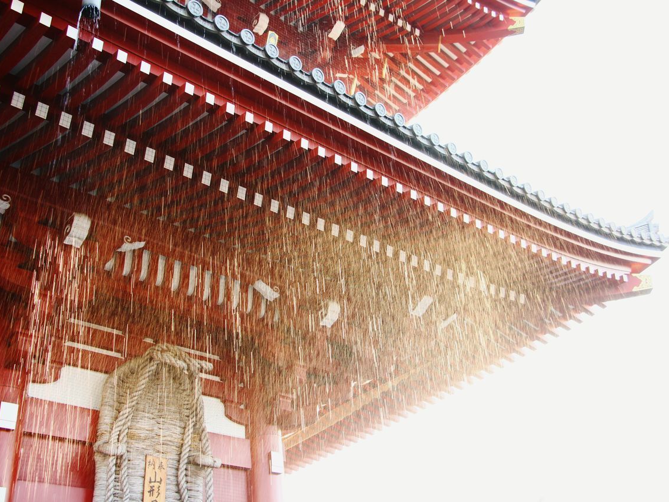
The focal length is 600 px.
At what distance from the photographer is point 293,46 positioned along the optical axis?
8188 millimetres

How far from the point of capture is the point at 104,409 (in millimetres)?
5126

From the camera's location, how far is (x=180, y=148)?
4430 mm

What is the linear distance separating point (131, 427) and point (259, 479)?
1404 mm

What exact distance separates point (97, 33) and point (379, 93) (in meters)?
6.64

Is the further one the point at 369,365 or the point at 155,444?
the point at 369,365

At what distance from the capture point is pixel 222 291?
5633 millimetres

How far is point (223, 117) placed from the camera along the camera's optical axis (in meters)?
4.16

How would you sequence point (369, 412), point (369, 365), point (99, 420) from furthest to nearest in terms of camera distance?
point (369, 412)
point (369, 365)
point (99, 420)

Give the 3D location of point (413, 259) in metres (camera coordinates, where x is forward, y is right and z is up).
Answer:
(5.77, 0.76, -0.08)

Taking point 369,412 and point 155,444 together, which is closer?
point 155,444

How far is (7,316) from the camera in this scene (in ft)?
16.2

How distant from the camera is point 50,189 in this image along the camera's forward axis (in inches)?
183

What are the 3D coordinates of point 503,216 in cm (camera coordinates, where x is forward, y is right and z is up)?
(574, 161, 33)

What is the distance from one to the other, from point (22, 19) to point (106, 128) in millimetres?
932

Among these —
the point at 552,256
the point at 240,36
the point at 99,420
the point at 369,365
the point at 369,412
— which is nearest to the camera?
the point at 240,36

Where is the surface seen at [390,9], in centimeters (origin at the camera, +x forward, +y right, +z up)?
(856, 80, 344)

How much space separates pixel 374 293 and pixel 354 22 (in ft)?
14.1

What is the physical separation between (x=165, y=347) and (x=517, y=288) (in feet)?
12.4

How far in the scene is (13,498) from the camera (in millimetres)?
4501

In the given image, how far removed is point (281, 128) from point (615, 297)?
4653mm

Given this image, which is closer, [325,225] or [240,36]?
[240,36]

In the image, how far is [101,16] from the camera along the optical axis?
140 inches
